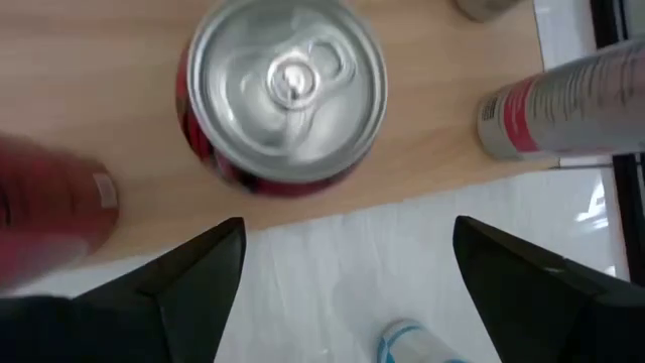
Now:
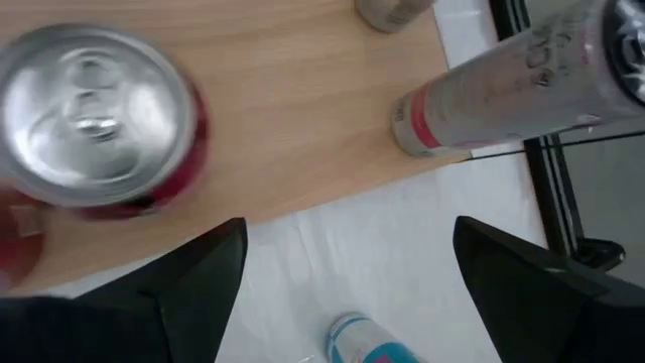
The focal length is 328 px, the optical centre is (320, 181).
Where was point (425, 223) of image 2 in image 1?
hidden
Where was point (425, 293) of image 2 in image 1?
hidden
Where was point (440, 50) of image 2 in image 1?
[537, 44]
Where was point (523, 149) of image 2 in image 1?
[612, 164]
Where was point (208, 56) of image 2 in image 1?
hidden
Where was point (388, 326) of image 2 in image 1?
[443, 339]
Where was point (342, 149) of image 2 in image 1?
[420, 145]
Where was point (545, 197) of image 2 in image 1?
[634, 219]
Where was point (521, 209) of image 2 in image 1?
[603, 229]
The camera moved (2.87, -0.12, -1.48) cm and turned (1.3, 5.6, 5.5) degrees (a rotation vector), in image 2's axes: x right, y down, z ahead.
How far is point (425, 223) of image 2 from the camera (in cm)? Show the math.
Same point in image 1: hidden, so can't triangulate
Depth ≈ 32.7 cm
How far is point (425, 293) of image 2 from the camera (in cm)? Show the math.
Same point in image 1: hidden, so can't triangulate
Depth ≈ 32.2 cm
